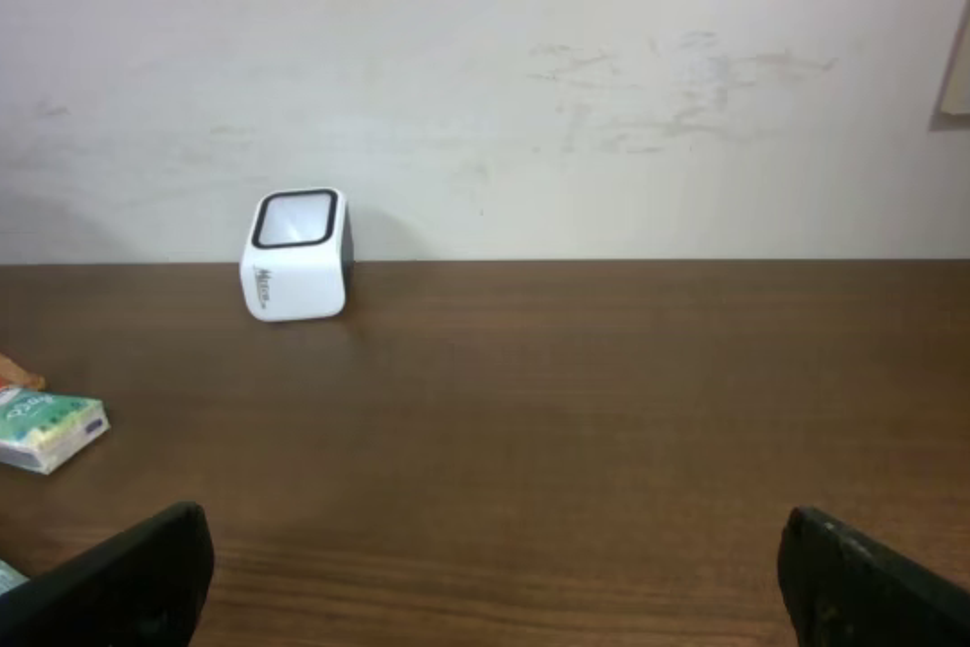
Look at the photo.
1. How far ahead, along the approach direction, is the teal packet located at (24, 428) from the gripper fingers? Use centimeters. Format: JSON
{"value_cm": 22.7}
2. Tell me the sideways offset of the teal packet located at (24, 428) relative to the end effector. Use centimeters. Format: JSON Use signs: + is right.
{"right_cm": -29.5}
